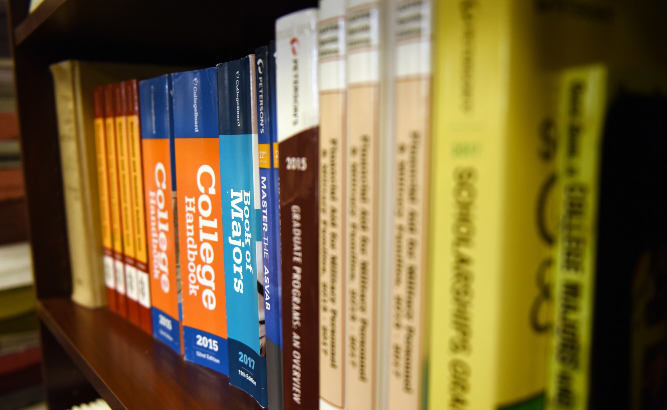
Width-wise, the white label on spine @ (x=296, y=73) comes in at 2.8 cm.
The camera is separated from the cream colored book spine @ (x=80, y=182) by 59.1 cm.
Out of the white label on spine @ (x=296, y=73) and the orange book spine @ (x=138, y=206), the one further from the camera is the orange book spine.
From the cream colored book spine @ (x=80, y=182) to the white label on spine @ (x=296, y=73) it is 37.6 cm.
